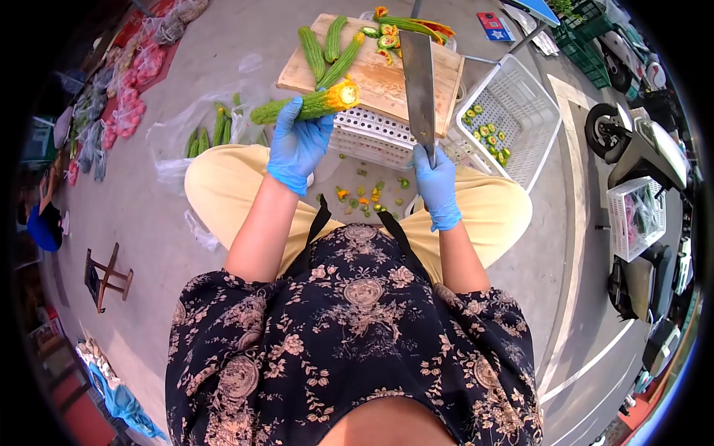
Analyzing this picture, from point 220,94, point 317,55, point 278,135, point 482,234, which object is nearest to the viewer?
point 278,135

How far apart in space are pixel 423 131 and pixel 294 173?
0.19 meters

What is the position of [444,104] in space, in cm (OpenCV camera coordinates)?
(23.4, -38.4, 53.9)

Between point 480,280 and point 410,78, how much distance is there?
33.6 centimetres

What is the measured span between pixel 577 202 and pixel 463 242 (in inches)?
51.79

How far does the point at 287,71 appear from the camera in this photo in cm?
51.7

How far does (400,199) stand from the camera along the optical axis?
89.5cm

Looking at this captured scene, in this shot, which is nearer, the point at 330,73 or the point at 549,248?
the point at 330,73

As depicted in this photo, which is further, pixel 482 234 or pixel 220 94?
pixel 220 94

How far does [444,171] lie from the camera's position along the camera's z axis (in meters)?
0.32

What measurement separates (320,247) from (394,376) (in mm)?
272

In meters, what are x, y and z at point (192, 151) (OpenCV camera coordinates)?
(-0.922, -0.474, 0.926)

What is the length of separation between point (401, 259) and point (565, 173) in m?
1.33

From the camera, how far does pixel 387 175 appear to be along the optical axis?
90.0 cm

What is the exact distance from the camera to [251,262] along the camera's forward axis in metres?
0.31

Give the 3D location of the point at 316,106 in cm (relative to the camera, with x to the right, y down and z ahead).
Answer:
(-5.3, -15.2, 22.8)

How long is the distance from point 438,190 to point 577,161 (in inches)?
55.99

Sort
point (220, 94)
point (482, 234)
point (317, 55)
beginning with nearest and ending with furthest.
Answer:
point (482, 234)
point (317, 55)
point (220, 94)

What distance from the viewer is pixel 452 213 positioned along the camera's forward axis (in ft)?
1.10

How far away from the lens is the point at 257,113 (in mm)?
292

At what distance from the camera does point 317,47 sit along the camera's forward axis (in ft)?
1.52

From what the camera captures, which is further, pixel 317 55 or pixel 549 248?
pixel 549 248

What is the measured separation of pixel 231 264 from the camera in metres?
0.32
